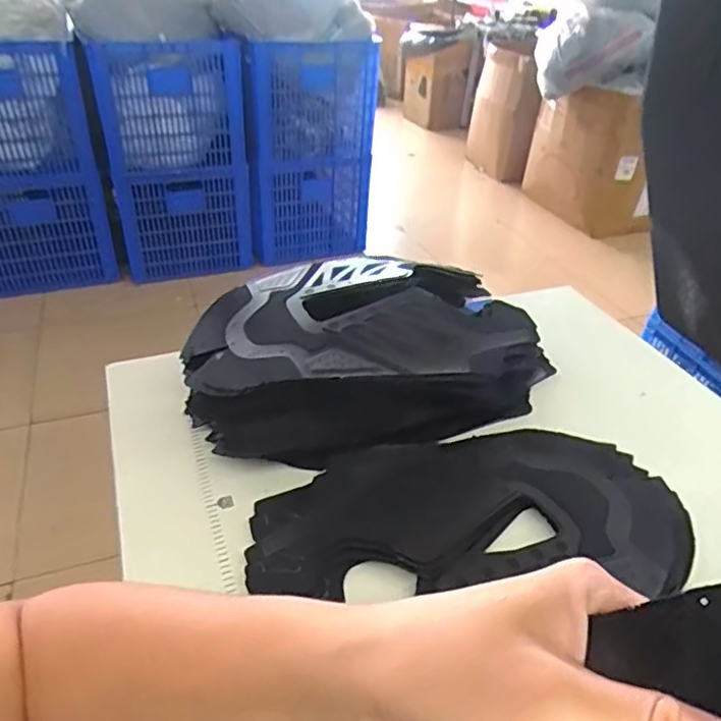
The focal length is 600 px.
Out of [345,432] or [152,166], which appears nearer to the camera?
[345,432]

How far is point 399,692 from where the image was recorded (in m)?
0.175

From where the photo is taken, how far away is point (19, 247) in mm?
1997

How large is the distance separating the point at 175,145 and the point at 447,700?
233.8 cm

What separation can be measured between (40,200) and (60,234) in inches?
5.06

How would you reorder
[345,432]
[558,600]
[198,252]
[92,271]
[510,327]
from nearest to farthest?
1. [558,600]
2. [345,432]
3. [510,327]
4. [92,271]
5. [198,252]

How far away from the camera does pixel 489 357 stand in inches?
19.95

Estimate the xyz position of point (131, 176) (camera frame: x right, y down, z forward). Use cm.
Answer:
(-82.0, -65.9, 216.1)

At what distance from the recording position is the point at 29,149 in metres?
1.798

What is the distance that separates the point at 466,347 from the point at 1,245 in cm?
194.5

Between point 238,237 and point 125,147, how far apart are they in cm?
51.4

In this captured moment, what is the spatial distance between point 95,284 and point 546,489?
2.084 meters

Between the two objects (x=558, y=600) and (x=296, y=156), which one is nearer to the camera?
(x=558, y=600)

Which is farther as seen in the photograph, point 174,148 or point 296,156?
point 296,156

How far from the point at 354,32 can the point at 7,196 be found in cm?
147.8

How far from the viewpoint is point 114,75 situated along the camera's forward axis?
2161mm

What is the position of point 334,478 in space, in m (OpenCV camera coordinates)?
(-0.020, 0.089, 0.456)

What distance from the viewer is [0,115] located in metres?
1.643

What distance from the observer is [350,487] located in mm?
446

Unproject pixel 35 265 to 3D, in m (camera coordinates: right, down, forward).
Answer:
(-1.108, -0.324, 2.051)

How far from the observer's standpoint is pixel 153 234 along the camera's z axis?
2.257 meters

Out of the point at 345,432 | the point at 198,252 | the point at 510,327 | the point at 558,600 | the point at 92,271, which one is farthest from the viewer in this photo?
the point at 198,252

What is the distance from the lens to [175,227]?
7.507 feet
